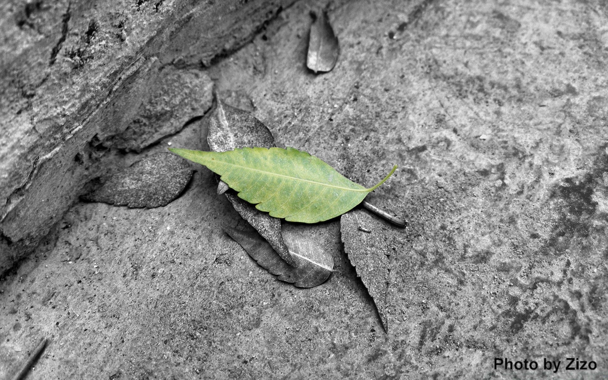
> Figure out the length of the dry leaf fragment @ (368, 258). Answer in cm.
approx. 4.0 cm
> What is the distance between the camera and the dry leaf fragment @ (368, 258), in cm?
approx. 19.7 cm
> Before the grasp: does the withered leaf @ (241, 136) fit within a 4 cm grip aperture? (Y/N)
Y
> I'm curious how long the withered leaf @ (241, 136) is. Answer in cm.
approx. 6.5 cm
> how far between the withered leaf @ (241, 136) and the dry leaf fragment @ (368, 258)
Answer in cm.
approx. 6.2 cm
